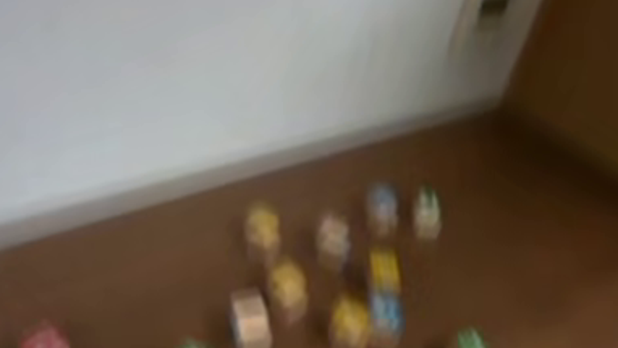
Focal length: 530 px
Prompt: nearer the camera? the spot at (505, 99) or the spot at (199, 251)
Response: Between the spot at (505, 99) and the spot at (199, 251), the lens is nearest to the spot at (199, 251).

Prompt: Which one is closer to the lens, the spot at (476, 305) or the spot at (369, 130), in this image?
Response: Comparing the spot at (476, 305) with the spot at (369, 130), the nearer to the camera is the spot at (476, 305).

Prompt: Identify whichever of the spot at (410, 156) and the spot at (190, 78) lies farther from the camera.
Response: Between the spot at (410, 156) and the spot at (190, 78), the one lying at greater depth is the spot at (410, 156).

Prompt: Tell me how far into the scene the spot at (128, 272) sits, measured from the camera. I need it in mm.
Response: The spot at (128, 272) lies at roughly 577 millimeters from the camera.

